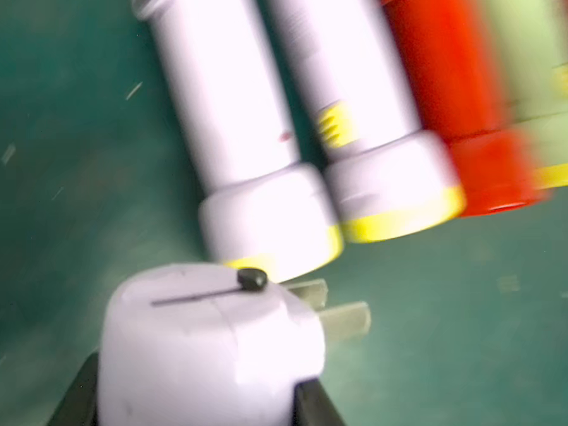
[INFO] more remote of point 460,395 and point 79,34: Point 460,395.
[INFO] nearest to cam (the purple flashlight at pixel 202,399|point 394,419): The purple flashlight at pixel 202,399.
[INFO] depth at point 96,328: 15.8 centimetres.
